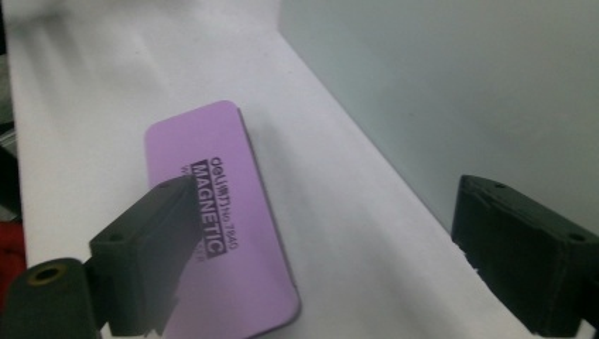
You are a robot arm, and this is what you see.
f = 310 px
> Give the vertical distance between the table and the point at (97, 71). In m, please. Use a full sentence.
The point at (97, 71) is 0.000 m above the table.
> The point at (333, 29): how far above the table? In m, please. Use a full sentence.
The point at (333, 29) is 0.031 m above the table.
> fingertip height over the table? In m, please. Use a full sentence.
The fingertips are 0.045 m off the table.
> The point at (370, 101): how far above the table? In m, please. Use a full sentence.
The point at (370, 101) is 0.017 m above the table.
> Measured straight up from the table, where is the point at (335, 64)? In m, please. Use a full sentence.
Measured up from the table, the point at (335, 64) is at 0.017 m.
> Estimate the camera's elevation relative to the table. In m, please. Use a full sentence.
The lens's height over the table is 0.148 m.
